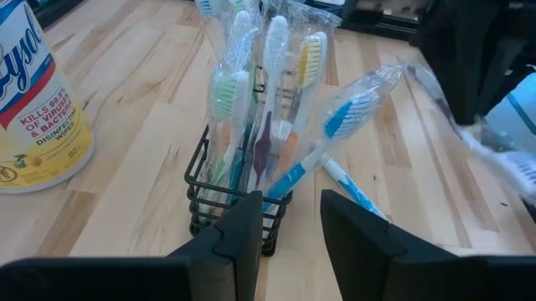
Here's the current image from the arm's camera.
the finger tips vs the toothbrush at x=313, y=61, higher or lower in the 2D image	Lower.
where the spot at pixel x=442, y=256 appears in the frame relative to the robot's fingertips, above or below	Below.
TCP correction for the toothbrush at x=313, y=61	1.4 centimeters to the right, 5.2 centimeters up.
